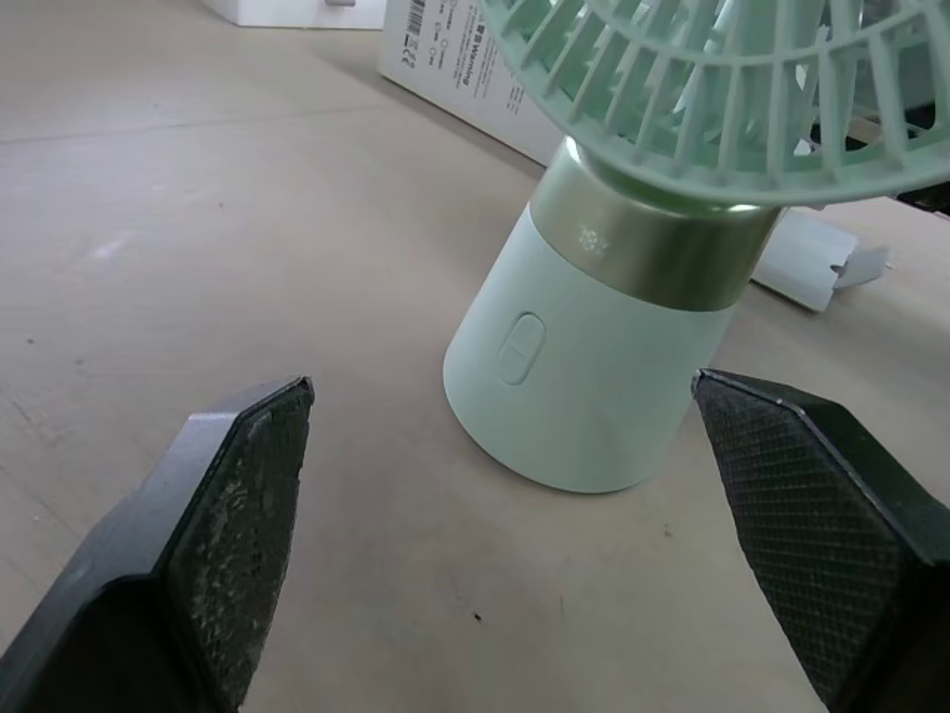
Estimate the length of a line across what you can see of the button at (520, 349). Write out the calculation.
Physical size ≈ 2.1 cm
Opposite edges: (505, 380), (537, 316)
Size in pixels = sqrt((537 - 505)^2 + (380 - 316)^2) = 72 px
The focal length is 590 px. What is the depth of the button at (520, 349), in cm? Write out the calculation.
Distance = focal length * physical size / size in pixels = 590 * 2.1 / 72 = 17.2 cm
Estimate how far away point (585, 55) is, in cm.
11.1
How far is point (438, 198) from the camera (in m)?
0.297
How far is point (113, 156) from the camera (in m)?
0.249
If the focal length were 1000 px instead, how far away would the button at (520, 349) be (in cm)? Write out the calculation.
Distance = focal length * physical size / size in pixels = 1000 * 2.1 / 72 = 29.2 cm
